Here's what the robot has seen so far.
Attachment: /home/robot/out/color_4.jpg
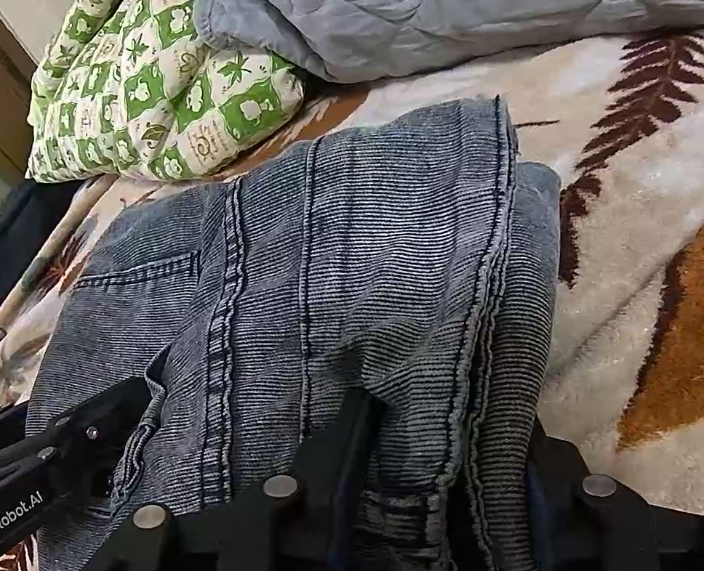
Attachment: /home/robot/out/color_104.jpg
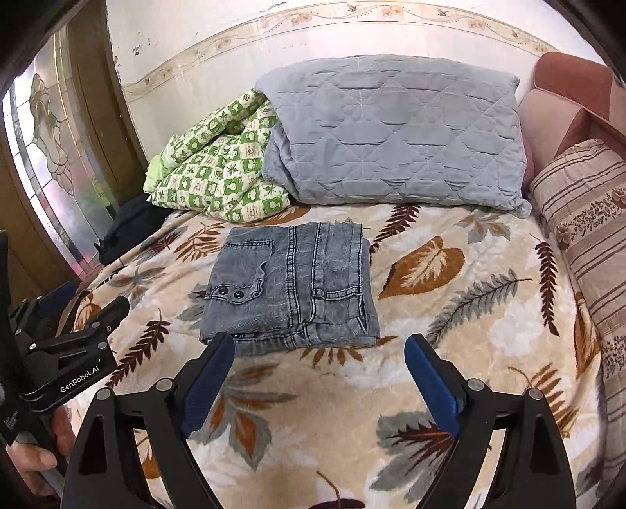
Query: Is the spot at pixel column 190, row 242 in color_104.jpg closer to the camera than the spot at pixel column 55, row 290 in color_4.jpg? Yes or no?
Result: no
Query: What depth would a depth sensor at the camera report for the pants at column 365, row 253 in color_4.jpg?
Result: 13.2 cm
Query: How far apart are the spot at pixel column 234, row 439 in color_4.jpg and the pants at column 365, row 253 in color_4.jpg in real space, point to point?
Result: 6.8 cm
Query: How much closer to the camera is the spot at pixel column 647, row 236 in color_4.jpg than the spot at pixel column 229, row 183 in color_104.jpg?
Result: 33.4 cm
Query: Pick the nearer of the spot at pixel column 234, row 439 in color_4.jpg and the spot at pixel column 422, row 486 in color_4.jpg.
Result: the spot at pixel column 422, row 486 in color_4.jpg
